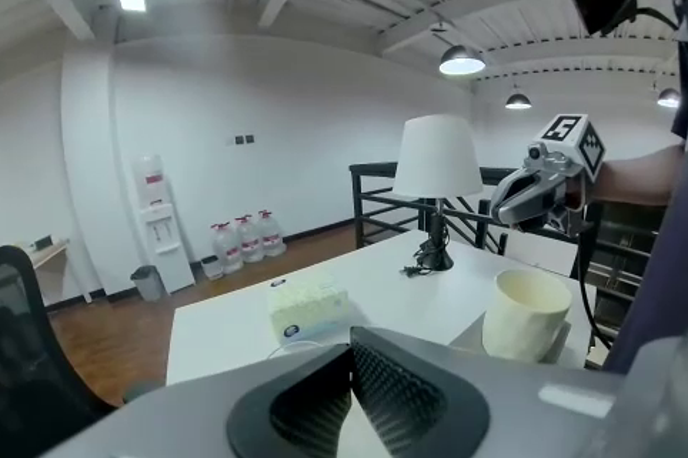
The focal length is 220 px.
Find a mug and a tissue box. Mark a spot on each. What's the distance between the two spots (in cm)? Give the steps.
Mug: at (516, 313), depth ≈ 16.3 cm
Tissue box: at (306, 304), depth ≈ 32.7 cm
Difference in the image plane ≈ 22.4 cm
Depth difference = 32.7 − 16.3 = 16.4 cm
Distance = √(difference in the image plane² + depth difference²) = √(22.4² + 16.4²) = 27.8 cm
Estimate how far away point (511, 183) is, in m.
0.264
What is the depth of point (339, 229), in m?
3.115
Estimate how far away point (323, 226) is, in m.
2.910
